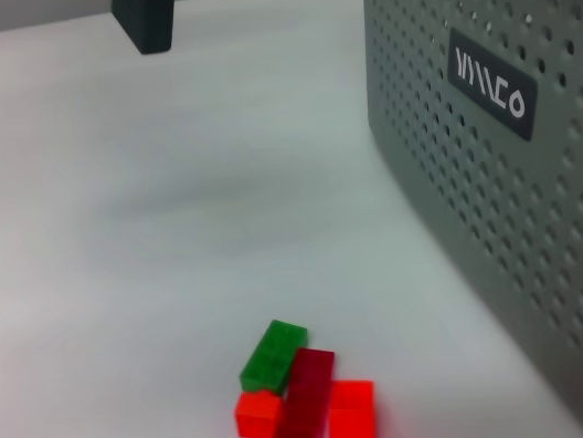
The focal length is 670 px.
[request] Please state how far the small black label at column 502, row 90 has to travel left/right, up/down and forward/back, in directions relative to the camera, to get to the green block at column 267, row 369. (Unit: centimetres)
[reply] left by 8.1 centimetres, down by 10.3 centimetres, forward by 3.7 centimetres
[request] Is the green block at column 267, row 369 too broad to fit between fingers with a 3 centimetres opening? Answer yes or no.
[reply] no
